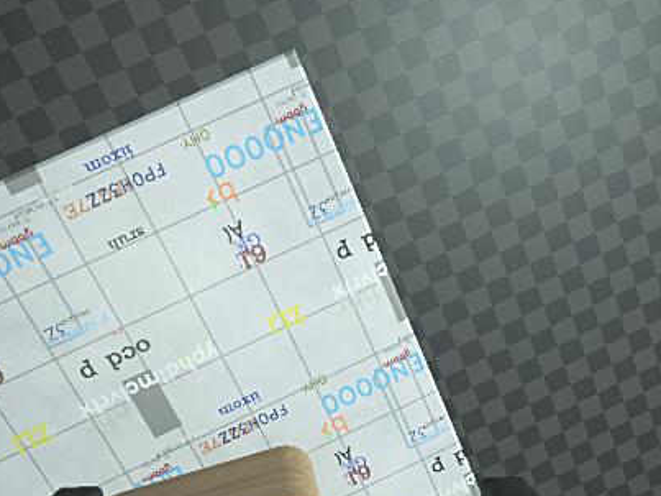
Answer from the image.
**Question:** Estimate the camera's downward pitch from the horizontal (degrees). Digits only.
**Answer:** 72

